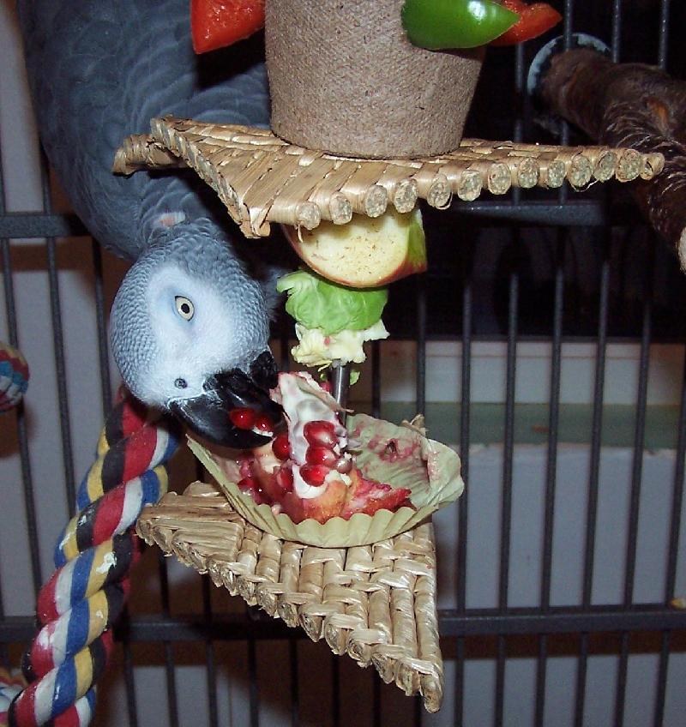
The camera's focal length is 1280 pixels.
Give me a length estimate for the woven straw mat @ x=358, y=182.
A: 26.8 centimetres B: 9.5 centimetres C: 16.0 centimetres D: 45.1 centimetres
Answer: C: 16.0 centimetres
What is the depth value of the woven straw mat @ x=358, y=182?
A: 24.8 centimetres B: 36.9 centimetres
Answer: B: 36.9 centimetres
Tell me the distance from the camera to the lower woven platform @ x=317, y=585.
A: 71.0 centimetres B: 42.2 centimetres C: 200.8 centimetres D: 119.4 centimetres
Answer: B: 42.2 centimetres
